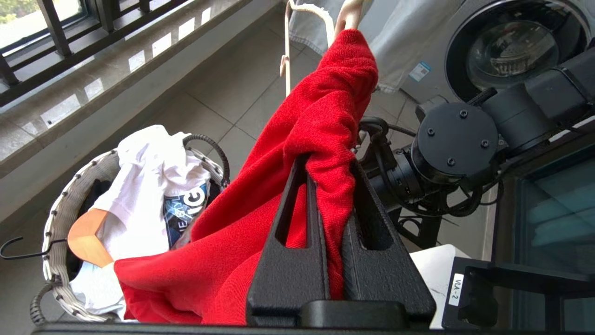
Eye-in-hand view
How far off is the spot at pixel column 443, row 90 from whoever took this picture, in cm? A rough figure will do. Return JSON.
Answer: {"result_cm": 153}
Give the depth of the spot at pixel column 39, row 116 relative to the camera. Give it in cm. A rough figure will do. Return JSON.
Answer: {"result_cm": 68}
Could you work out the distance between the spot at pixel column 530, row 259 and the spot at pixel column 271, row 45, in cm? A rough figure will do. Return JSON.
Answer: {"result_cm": 157}
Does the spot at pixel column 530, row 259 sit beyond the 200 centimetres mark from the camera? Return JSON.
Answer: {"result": false}
